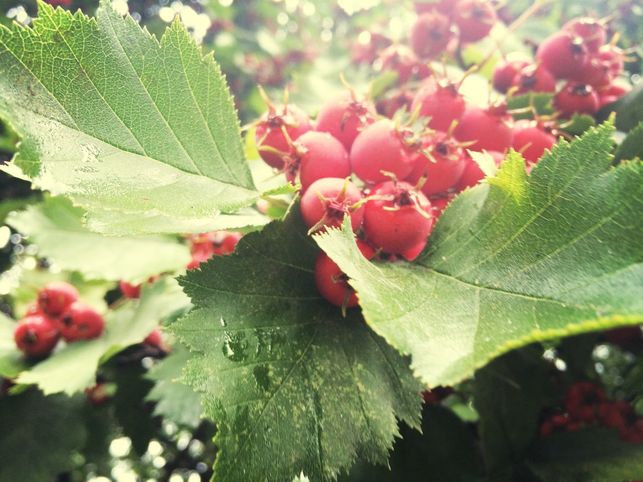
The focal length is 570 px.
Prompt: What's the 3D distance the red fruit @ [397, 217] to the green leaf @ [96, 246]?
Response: 11.2 centimeters

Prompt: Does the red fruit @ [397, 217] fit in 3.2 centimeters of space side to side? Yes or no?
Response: yes

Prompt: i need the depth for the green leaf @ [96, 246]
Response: 18.2 centimeters

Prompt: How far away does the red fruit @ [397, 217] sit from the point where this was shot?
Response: 11.1 centimeters

